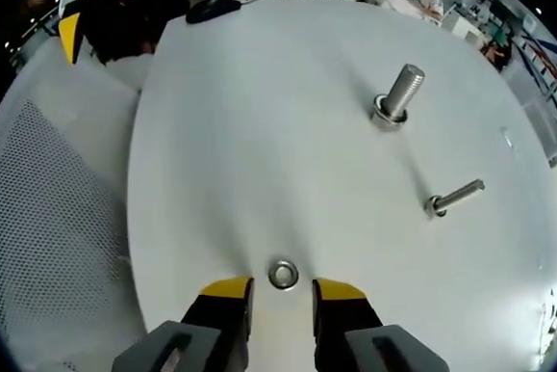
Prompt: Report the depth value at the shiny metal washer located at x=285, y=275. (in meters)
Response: 0.123 meters

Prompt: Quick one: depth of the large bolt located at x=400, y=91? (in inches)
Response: 4.9 inches

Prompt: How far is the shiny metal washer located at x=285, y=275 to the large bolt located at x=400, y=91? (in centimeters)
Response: 16.1 centimeters

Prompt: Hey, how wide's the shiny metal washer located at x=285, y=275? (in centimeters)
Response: 2.0 centimeters

